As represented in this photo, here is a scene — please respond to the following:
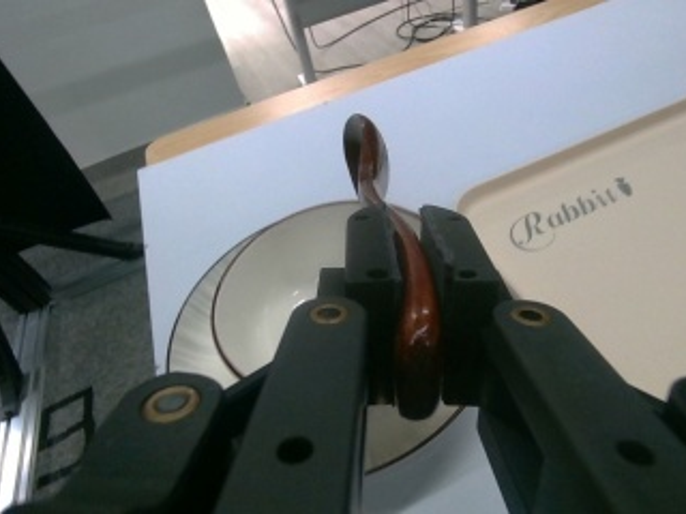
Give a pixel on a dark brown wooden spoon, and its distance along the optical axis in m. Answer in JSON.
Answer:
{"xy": [367, 170], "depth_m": 0.170}

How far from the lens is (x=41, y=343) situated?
124.1 cm

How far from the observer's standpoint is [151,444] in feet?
0.184

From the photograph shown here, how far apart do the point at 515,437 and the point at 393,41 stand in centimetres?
240.0

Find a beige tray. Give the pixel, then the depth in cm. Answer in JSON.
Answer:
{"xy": [669, 245], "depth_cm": 27.5}

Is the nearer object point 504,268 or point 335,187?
point 504,268

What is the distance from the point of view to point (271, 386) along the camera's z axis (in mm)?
62

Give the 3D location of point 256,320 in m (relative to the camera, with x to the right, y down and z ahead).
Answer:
(-0.045, 0.033, 0.250)

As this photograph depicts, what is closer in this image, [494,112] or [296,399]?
[296,399]

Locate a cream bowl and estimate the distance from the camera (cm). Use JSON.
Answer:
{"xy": [262, 290], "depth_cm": 25.4}

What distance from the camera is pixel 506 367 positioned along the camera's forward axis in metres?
0.069

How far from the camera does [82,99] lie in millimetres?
1610

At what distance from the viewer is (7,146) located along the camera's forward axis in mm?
1127

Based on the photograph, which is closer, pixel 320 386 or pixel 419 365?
pixel 320 386

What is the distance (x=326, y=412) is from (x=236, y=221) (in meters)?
0.339

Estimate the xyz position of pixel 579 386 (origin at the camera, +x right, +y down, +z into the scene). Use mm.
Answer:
(31, 17, 59)

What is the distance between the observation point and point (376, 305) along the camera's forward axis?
8.5cm

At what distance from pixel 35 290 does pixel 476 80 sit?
133.0 cm

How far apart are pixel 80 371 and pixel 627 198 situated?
4.052ft

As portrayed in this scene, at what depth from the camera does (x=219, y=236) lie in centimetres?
37.5
